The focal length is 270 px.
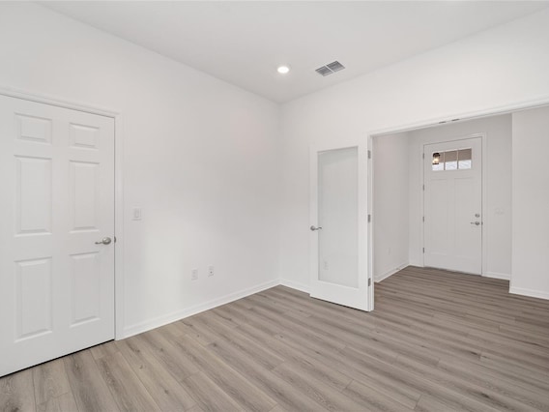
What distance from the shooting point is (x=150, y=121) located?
285cm

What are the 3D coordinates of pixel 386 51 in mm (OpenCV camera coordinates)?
(1187, -1639, 2836)

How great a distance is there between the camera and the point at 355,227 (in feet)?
11.6

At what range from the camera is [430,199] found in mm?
5340

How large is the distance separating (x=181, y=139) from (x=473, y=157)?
4.99m

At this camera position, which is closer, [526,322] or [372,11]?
[372,11]

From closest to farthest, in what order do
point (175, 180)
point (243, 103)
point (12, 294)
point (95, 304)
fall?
point (12, 294) → point (95, 304) → point (175, 180) → point (243, 103)

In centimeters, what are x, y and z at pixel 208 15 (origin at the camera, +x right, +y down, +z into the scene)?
(-57, -164, 232)

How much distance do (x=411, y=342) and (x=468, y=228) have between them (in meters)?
3.37

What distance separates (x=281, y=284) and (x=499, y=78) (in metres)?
3.63

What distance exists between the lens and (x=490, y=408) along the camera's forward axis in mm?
1715

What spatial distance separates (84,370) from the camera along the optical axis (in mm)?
2149

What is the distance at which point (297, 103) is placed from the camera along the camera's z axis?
13.4ft

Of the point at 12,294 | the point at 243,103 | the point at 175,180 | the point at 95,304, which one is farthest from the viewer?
the point at 243,103

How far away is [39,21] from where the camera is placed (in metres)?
2.20

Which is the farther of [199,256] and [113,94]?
[199,256]

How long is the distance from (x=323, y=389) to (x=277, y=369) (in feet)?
1.31

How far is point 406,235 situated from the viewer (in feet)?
18.0

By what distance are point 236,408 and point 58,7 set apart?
11.1 feet

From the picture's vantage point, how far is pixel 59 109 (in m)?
2.30

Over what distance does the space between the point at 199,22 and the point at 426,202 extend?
504cm

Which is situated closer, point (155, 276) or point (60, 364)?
point (60, 364)

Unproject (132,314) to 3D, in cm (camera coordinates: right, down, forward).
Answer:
(-144, 111, 274)
